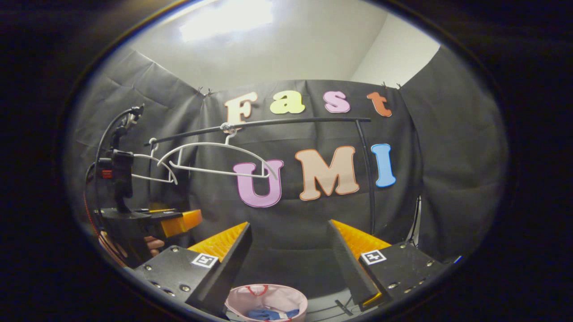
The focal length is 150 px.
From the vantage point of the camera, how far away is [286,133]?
2.798 ft

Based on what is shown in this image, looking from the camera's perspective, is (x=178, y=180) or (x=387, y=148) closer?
(x=178, y=180)

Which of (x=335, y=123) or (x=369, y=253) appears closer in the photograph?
(x=369, y=253)

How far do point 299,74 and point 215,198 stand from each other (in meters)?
2.240

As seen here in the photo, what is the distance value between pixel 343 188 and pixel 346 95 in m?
0.780

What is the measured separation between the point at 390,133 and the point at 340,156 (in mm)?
485

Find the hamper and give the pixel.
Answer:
[241, 299]

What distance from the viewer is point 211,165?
32.90 inches

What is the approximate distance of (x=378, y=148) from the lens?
79.7cm

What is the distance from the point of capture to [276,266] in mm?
654

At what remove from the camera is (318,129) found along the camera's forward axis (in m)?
0.845

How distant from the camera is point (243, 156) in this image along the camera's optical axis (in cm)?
84.1

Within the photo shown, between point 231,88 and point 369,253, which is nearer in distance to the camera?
point 369,253

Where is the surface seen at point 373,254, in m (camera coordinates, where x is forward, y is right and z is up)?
(0.067, 0.059, -0.071)

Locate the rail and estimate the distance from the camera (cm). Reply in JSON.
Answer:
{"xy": [291, 120], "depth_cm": 45.7}

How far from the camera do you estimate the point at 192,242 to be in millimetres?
646

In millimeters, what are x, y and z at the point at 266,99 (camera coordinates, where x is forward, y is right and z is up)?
(929, -153, 534)

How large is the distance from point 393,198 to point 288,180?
68.9 cm

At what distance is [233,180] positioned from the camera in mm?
806
